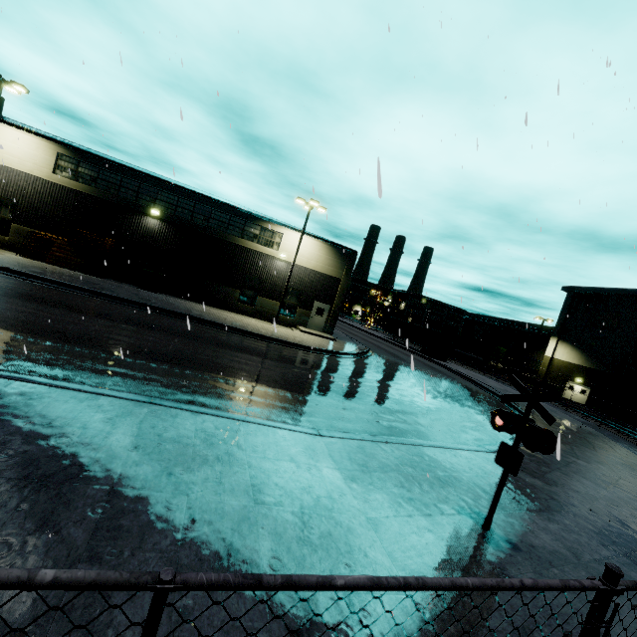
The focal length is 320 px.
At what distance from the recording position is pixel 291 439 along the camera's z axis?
670cm

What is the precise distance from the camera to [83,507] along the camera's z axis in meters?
3.51

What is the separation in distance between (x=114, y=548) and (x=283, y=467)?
2.80 metres

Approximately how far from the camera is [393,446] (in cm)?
812

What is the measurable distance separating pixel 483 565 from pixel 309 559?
9.15 ft

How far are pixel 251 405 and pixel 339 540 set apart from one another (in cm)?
475

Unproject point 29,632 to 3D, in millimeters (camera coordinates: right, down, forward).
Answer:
(-2122, 2305, 2338)

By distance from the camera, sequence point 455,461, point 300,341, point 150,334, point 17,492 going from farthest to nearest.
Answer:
1. point 300,341
2. point 150,334
3. point 455,461
4. point 17,492

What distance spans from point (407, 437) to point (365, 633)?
7.19m

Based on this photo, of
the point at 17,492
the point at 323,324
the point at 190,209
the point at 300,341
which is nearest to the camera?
the point at 17,492

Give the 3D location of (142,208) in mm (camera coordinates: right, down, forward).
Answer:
(-12850, -8045, 23297)

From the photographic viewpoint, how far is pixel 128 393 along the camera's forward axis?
6.36 metres

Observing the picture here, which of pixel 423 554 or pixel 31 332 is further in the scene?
pixel 31 332

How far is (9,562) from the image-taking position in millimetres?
2748

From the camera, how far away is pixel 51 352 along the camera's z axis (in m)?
7.83

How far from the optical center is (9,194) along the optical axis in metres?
21.2

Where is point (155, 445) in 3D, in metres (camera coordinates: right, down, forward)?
(-2.56, 2.00, 5.02)

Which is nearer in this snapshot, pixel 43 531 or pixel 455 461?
pixel 43 531

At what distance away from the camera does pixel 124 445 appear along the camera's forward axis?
477 centimetres

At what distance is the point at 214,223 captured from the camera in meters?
24.8

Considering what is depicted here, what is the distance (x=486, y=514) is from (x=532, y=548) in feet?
2.75

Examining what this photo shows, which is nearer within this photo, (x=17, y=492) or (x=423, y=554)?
(x=17, y=492)

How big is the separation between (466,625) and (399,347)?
42.6 metres
